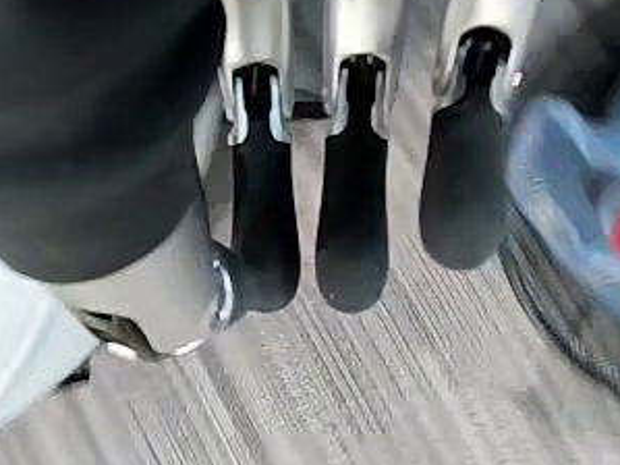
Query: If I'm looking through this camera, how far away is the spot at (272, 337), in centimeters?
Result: Close to 73.1 cm.
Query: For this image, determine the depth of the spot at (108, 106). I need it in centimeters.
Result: The spot at (108, 106) sits about 5.1 cm away.
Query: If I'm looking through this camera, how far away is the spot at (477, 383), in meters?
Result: I'd say 0.638 m.
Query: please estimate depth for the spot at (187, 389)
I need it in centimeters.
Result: I'd estimate 79.9 cm.
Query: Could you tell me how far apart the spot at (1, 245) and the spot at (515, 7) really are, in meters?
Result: I'd say 0.092 m.
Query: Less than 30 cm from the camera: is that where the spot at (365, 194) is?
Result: yes
